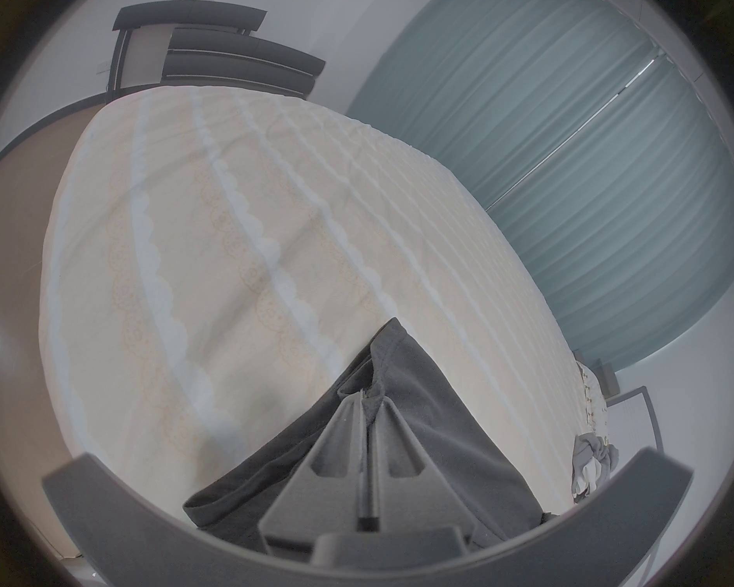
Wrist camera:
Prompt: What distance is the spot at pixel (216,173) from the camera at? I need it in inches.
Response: 5.6 in

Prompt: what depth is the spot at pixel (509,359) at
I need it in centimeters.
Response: 27.5 cm

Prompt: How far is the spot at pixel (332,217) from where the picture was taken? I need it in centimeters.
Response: 19.9 cm

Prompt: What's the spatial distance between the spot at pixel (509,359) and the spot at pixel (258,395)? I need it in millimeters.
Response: 343 mm

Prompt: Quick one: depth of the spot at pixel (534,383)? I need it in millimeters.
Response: 304 mm

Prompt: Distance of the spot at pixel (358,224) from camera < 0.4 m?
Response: yes

